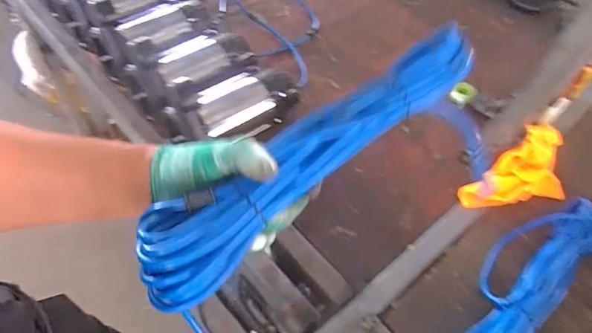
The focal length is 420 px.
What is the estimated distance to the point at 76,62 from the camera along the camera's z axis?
0.880 meters

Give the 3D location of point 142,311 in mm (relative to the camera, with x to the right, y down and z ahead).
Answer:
(-458, 432, 1261)

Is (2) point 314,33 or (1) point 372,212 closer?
(1) point 372,212

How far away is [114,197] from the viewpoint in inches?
14.74

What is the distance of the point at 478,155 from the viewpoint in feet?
2.640

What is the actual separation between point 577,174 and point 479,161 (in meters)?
0.190

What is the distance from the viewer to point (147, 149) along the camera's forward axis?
1.264ft

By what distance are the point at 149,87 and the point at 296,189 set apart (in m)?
0.477

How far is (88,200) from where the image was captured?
0.371 m

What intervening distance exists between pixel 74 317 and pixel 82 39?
23.05 inches

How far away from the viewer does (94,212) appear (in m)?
0.378

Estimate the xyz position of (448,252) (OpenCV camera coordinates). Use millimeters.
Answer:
(243, 137, 671)

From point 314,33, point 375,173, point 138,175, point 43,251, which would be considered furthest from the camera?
point 43,251

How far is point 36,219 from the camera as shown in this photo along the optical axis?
1.214 feet

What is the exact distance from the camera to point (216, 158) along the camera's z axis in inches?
13.58

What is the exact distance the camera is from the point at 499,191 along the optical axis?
0.715 m

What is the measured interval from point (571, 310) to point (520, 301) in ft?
0.365

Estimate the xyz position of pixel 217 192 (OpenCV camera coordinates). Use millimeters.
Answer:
(-63, 21, 341)

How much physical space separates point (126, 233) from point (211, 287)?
1.113m

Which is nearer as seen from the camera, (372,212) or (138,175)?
(138,175)

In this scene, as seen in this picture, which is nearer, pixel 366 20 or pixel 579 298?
pixel 579 298

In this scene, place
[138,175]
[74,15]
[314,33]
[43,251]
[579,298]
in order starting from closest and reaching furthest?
[138,175]
[579,298]
[74,15]
[314,33]
[43,251]

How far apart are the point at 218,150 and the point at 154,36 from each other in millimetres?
581
